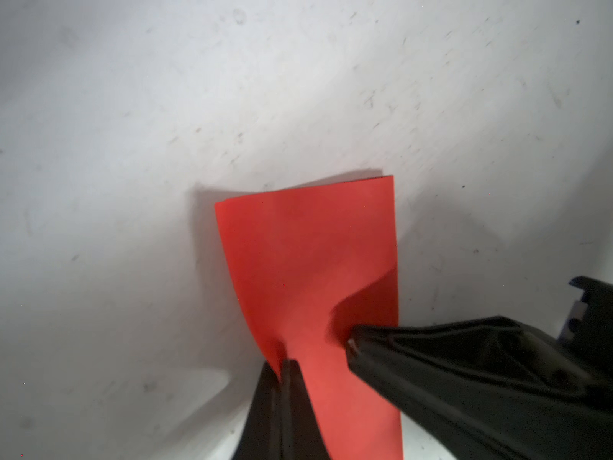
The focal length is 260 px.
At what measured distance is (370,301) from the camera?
0.110 metres

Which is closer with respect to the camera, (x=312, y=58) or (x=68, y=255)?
(x=68, y=255)

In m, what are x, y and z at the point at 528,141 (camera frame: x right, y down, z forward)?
(0.110, -0.041, 0.138)

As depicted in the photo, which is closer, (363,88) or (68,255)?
(68,255)

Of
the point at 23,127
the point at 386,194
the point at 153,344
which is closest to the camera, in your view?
the point at 23,127

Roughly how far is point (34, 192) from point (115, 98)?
30 millimetres

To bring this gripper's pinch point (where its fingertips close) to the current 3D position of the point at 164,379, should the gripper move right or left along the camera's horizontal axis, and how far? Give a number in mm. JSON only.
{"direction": "left", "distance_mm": 38}

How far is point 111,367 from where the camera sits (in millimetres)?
74

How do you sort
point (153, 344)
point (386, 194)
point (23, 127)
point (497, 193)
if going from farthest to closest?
point (497, 193) → point (386, 194) → point (153, 344) → point (23, 127)

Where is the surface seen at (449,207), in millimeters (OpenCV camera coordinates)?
(63, -9, 121)

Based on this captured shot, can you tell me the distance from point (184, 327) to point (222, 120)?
63 millimetres

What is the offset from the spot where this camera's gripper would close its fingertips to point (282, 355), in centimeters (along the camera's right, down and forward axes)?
(-0.1, -0.4, 0.2)

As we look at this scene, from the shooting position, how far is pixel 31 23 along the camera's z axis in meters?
0.055

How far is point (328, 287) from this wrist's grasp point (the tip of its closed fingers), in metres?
0.033

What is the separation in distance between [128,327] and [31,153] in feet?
0.165

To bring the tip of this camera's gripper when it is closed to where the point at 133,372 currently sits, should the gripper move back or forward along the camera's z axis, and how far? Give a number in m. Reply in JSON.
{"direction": "back", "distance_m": 0.019}

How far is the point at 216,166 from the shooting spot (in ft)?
0.253

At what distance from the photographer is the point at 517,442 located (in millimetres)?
80

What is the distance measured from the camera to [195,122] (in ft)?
0.238

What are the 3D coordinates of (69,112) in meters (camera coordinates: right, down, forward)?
(-0.061, -0.028, 0.060)

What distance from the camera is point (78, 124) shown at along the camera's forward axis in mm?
61

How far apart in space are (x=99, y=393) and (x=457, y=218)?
149 mm

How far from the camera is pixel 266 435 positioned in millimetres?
63

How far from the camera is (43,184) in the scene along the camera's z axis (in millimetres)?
60

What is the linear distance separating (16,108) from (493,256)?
0.187 m

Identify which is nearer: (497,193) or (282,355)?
(282,355)

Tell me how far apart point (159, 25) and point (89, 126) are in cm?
3.2
